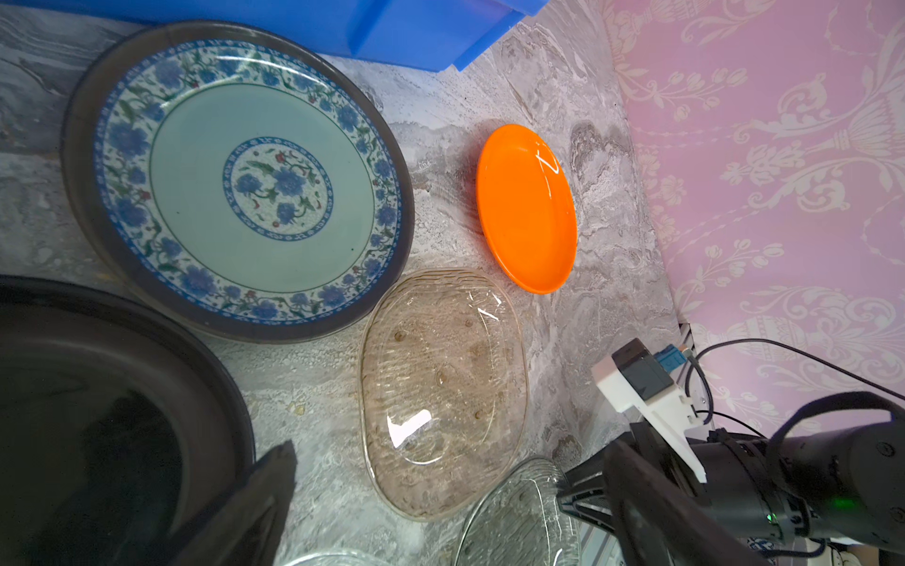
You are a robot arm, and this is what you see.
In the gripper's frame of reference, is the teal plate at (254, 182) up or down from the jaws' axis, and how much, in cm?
Up by 5.5 cm.

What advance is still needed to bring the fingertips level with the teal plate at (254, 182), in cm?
Approx. 10.6 cm.

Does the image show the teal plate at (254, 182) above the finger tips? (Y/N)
Y.

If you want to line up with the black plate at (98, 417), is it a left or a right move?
Left.

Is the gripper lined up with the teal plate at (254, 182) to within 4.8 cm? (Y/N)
N.

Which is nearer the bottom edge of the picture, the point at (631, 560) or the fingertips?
The point at (631, 560).

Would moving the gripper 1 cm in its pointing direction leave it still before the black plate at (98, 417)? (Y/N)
Y.

